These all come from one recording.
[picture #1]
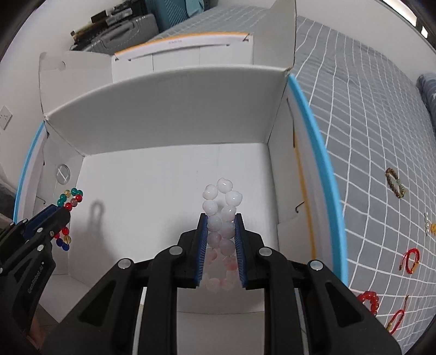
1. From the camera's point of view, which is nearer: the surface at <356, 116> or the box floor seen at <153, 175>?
the box floor seen at <153, 175>
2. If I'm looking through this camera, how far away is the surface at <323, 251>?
82 millimeters
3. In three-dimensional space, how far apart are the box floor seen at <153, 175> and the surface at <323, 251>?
210 millimeters
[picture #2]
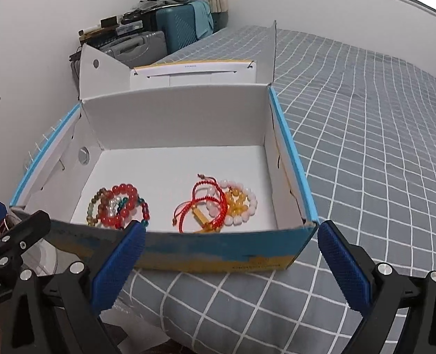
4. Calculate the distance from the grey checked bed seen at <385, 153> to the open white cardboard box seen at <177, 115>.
417 millimeters
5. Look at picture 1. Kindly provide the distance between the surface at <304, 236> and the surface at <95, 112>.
256 millimeters
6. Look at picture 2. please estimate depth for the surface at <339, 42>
840 millimeters
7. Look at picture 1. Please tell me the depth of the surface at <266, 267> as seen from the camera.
67 millimeters
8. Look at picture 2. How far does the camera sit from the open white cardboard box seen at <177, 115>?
334 millimeters
